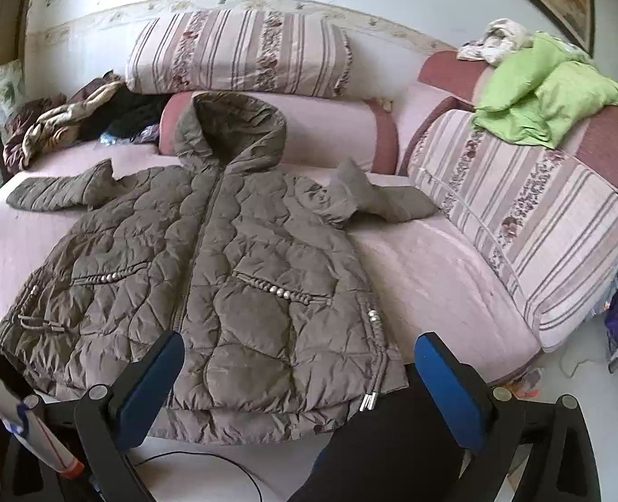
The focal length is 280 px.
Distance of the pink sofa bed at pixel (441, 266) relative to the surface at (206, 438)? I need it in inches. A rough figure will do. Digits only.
20
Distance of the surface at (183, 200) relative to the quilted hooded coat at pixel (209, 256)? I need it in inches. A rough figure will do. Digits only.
8
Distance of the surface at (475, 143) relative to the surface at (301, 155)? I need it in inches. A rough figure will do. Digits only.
21
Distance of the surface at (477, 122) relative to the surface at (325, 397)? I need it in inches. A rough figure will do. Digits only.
29
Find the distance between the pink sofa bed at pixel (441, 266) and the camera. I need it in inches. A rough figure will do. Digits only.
21
